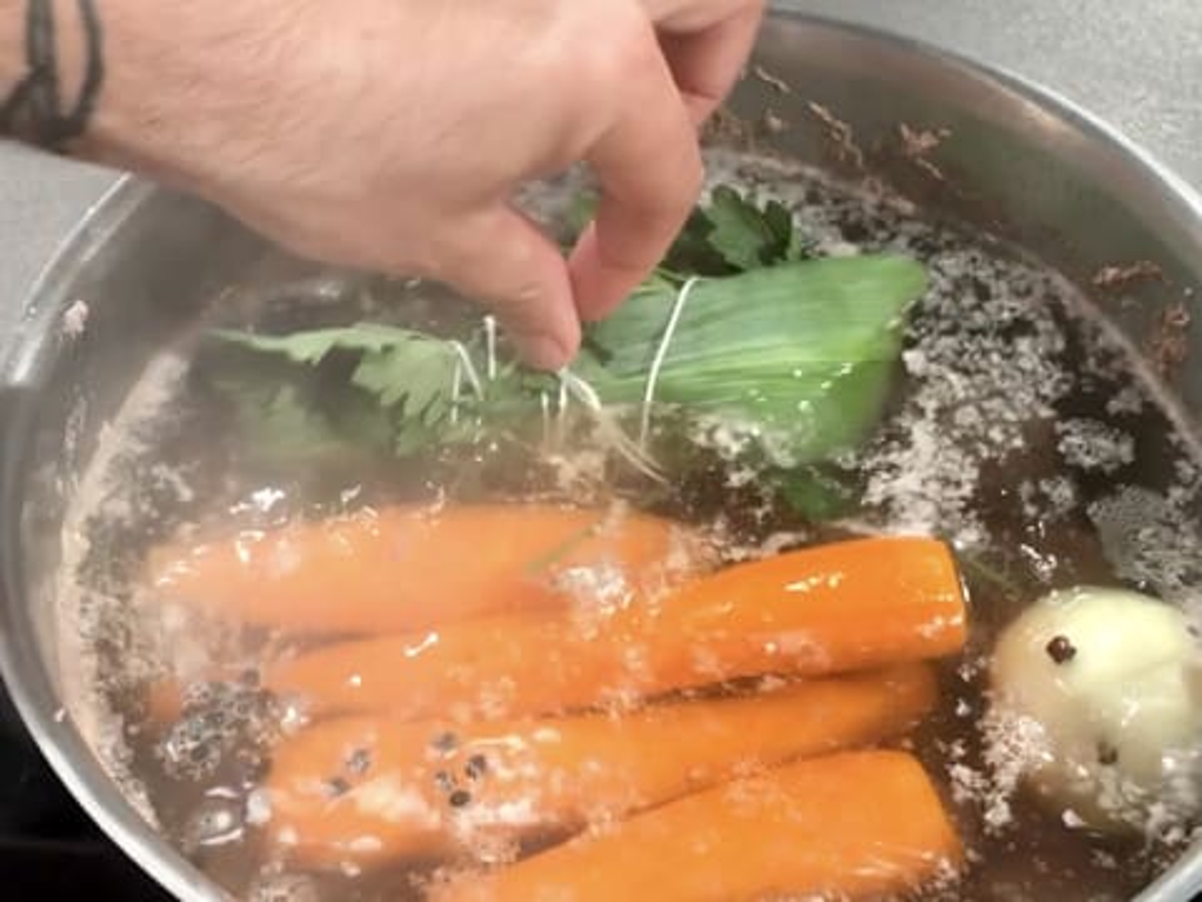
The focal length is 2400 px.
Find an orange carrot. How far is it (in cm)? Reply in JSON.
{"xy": [657, 640], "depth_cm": 54.1}
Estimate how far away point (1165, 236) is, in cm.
56.7
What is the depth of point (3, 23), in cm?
38.7
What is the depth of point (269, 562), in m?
0.559
